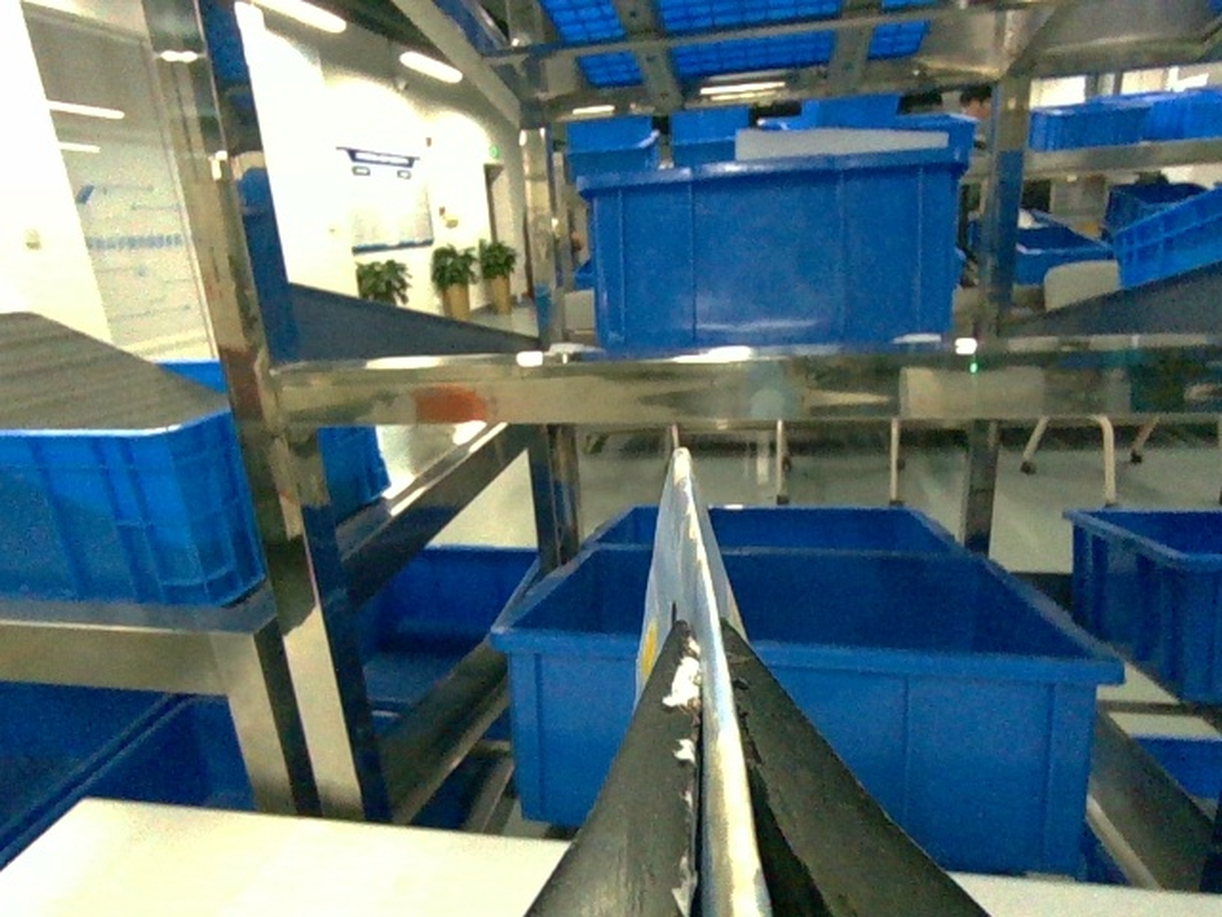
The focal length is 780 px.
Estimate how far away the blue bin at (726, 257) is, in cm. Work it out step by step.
True size: about 32.6 cm
Endpoints: (596, 266), (954, 242)
Size in the image = sqrt((954 - 596)^2 + (266 - 242)^2) = 359 px
Depth = focal length * true size / size in the image = 780 * 32.6 / 359 = 70.8 cm
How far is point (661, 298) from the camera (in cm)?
74.5
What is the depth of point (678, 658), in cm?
8.7
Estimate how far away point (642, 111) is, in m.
1.086
